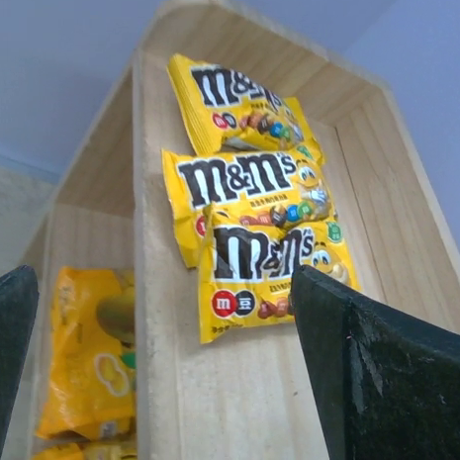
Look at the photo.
Question: How far from the camera would you say the orange bags @ (88, 371) is? (Unit: inches)
Answer: roughly 12.9 inches

Question: Looking at the image, is the orange bags @ (88, 371) situated on the gripper's left or right?
Answer: left

